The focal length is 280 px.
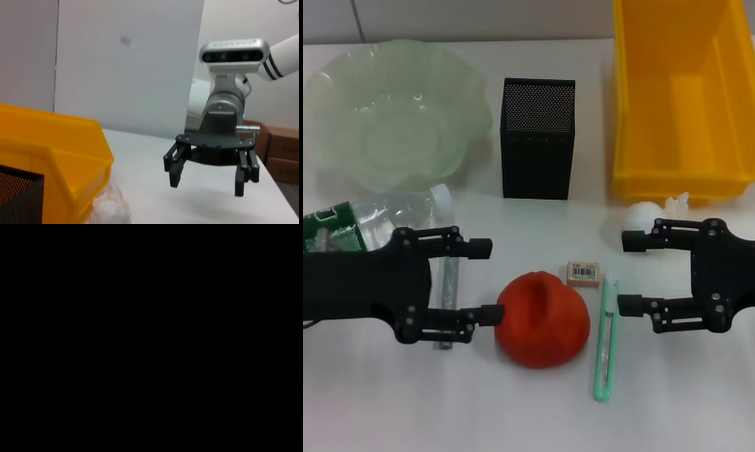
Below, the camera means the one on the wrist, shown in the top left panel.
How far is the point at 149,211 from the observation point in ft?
1.446

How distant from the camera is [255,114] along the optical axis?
2879 mm

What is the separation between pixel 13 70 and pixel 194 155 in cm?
48.2

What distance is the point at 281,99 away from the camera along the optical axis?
9.295 feet

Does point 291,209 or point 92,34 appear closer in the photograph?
point 291,209

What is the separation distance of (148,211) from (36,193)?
216mm

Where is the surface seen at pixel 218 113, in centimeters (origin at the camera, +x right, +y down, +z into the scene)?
(10.4, 0.0, 41.2)

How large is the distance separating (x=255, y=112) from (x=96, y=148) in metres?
2.686

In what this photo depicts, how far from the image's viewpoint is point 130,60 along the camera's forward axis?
82.9 cm

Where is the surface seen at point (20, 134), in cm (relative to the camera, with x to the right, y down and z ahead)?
(-21.2, 3.6, 48.7)

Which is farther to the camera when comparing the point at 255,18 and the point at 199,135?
the point at 255,18

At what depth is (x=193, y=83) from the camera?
108.69 inches

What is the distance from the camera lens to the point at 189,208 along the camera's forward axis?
46.3 centimetres

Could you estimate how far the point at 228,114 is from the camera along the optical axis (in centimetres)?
40.8

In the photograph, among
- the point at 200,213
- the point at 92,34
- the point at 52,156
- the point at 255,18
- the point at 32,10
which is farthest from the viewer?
the point at 255,18

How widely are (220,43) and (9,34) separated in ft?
1.507

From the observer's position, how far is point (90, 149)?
46.6 cm

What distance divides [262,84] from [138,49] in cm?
231.0

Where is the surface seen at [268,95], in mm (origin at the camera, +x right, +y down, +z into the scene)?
(1201, -177, 2833)

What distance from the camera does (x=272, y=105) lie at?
2.851 meters

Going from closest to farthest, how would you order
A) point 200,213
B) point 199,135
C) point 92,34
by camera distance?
point 199,135, point 200,213, point 92,34

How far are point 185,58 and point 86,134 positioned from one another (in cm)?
45.2

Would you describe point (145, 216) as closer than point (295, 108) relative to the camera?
Yes
